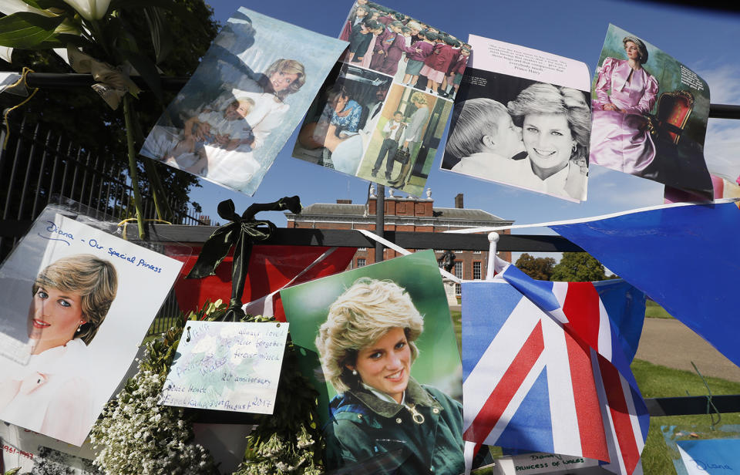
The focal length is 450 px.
The span of the photograph of princess diana seen at column 243, row 101 from edge to edge is 177 millimetres.
Between the handwritten note card seen at column 227, row 366 and the photograph of princess diana seen at column 243, row 101, the object deeper in the scene is the photograph of princess diana.
The scene depth at the photo of diana in pink outfit seen at column 623, row 111 is 736 millimetres.
The width of the handwritten note card seen at column 227, row 366 is 155 millimetres.
Lengthwise, the photograph of princess diana seen at column 243, row 101 comes in at around 287 millimetres.
